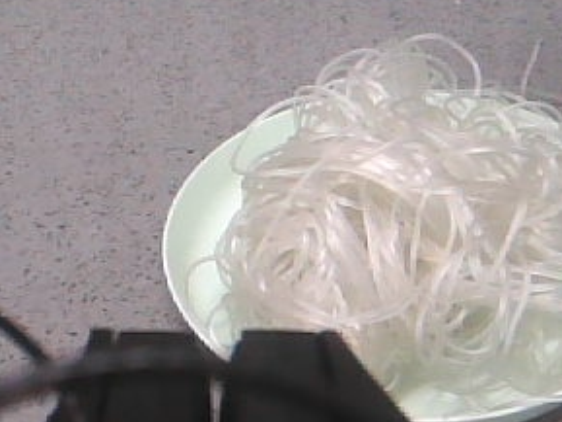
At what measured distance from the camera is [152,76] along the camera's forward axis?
0.50m

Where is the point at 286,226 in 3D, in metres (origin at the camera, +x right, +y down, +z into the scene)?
(0.002, 0.005, 0.306)

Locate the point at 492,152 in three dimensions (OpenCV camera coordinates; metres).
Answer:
(0.068, -0.019, 0.310)

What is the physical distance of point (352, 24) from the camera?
52.4 cm

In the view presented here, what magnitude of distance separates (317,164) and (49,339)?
4.96 inches

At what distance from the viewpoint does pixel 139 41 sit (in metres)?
0.53

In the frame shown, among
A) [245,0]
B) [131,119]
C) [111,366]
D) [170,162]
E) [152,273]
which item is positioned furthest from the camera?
[245,0]

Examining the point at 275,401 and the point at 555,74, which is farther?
the point at 555,74

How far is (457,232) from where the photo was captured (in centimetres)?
30.1

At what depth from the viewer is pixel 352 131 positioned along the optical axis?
1.054ft

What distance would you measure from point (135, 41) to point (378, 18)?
135mm

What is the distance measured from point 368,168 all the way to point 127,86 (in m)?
0.22

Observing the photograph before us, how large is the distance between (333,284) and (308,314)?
0.01 metres

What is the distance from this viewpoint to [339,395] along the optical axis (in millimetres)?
102

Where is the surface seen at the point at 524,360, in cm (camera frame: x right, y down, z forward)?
(7.8, 4.8, 31.5)

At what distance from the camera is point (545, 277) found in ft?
1.01

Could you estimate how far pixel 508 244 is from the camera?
0.30 metres

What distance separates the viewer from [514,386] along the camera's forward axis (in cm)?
31.9

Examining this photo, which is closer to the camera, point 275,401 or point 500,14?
point 275,401

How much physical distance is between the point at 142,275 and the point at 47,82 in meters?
0.17

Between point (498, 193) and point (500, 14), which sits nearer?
point (498, 193)

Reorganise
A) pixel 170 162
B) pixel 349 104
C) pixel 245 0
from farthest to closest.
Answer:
pixel 245 0 → pixel 170 162 → pixel 349 104
